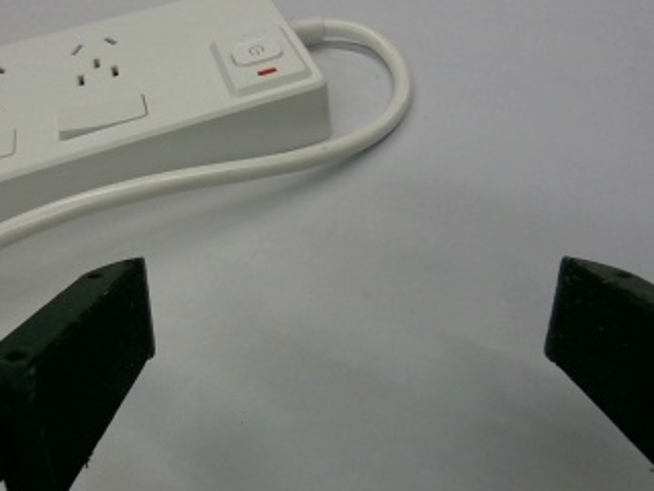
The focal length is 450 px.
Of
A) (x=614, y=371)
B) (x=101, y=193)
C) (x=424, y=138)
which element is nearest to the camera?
(x=614, y=371)

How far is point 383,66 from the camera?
0.20 m

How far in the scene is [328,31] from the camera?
0.20 m

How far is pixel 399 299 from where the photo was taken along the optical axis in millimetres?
129

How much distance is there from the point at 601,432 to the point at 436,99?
0.13 m

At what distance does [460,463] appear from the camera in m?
0.10

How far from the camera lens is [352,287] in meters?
0.13

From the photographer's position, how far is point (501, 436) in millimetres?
107

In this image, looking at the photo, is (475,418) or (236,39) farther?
(236,39)

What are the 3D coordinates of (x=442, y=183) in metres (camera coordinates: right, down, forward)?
(0.039, -0.021, 0.154)

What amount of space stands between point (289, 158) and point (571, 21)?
0.512 feet

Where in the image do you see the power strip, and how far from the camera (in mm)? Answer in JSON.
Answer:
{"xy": [80, 113], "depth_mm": 146}

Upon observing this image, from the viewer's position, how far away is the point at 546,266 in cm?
13.3

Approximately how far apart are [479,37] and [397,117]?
71mm

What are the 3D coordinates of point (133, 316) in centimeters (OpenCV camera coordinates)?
(-3.6, 1.3, 8.1)

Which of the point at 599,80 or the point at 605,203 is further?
the point at 599,80

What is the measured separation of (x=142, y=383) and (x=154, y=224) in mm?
56

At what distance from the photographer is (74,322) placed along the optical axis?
6.5 centimetres
